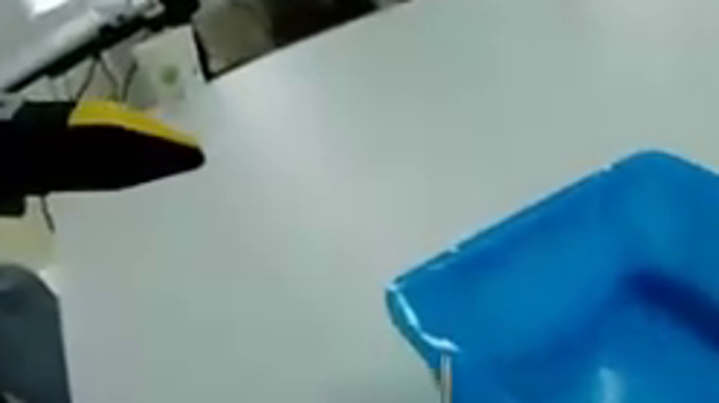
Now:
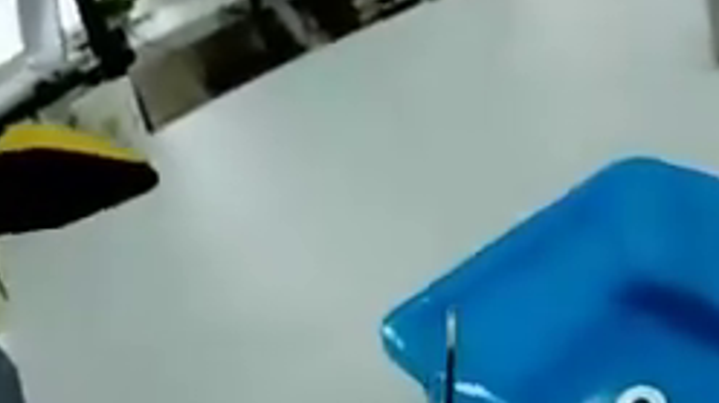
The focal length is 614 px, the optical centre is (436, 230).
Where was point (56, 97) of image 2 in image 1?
[119, 39]
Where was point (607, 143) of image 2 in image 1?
[641, 132]
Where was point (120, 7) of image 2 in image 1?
out of view
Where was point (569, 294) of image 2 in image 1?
[576, 276]
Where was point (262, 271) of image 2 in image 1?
[300, 224]
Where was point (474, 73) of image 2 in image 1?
[528, 49]
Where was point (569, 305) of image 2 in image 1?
[575, 287]
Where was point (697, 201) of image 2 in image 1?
[707, 201]
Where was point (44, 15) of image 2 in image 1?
out of view
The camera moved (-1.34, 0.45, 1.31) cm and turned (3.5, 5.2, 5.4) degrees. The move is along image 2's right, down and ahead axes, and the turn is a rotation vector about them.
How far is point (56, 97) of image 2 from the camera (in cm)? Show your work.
In image 1: (119, 39)
Lens distortion: too large to triangulate
Depth: about 61.0 cm
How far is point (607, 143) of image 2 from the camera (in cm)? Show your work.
In image 1: (641, 132)
Lens distortion: too large to triangulate
Depth: about 35.0 cm
